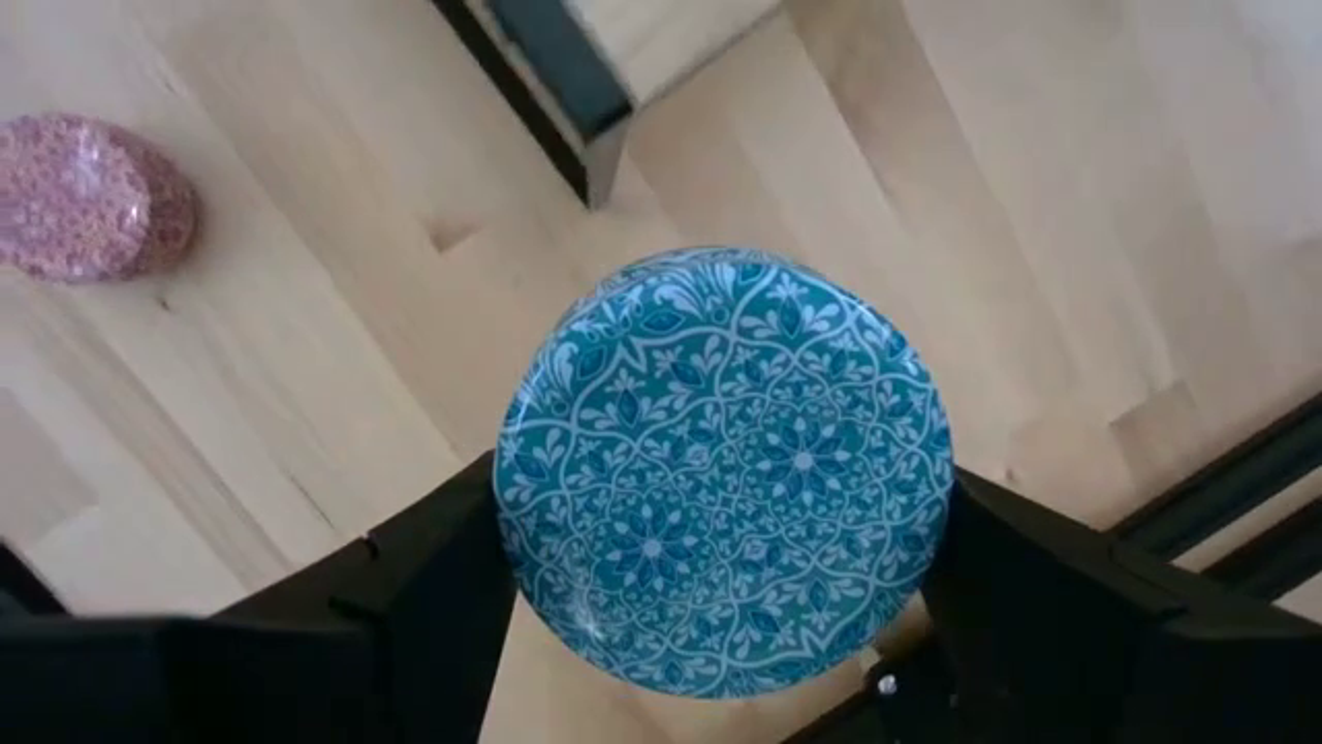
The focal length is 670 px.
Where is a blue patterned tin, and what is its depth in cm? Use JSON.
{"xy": [721, 474], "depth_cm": 8.2}
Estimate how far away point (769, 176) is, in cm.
30.4
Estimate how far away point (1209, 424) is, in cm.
34.7
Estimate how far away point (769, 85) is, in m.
0.30
